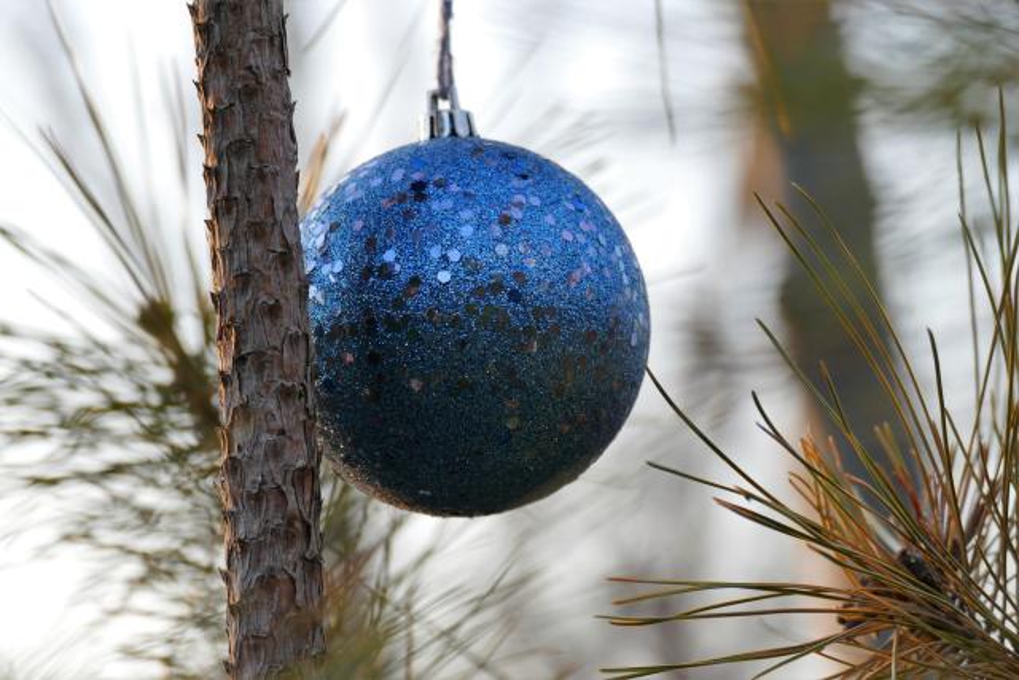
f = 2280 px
Test: the blue christmas ornament located at (470, 324) width greater than 7 cm? Return a boolean.
Answer:
False
